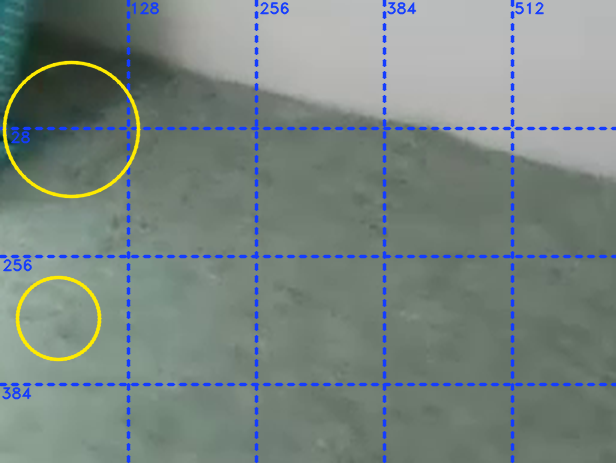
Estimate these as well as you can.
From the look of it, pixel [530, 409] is 39.7 cm from the camera.
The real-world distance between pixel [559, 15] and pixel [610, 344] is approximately 14.3 cm.
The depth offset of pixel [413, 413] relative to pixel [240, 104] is -17.1 cm.
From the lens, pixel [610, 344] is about 41.8 cm away.
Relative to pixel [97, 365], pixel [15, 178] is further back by 10.8 cm.
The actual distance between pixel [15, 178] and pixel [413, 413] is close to 25.3 cm.
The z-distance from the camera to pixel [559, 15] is 46.9 cm.
